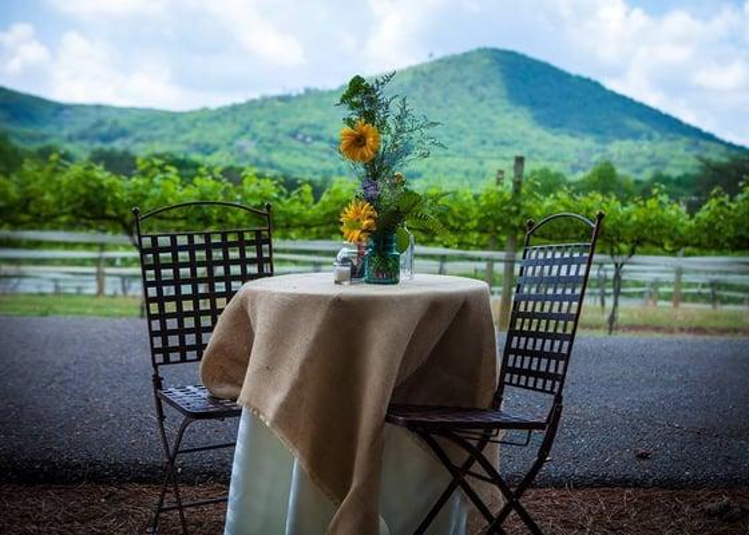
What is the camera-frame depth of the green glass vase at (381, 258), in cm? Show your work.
Edge pixels: (381, 232), (381, 284)
True span across the line of sight ≈ 17.8 cm
Apparent span = 284 - 232 = 52 px
Focal length ≈ 830 px
Depth = focal length · true span / apparent span = 830 · 17.8 / 52 = 284.1 cm
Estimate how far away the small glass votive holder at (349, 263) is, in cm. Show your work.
Edge pixels: (348, 243), (348, 282)
True span across the line of sight ≈ 13.4 cm
Apparent span = 282 - 243 = 39 px
Depth = focal length · true span / apparent span = 830 · 13.4 / 39 = 285.2 cm
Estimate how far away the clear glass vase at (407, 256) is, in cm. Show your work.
Edge pixels: (408, 231), (406, 280)
True span across the line of sight ≈ 17.7 cm
Apparent span = √((408 - 406)² + (280 - 231)²) = 49 px
Depth = focal length · true span / apparent span = 830 · 17.7 / 49 = 299.8 cm
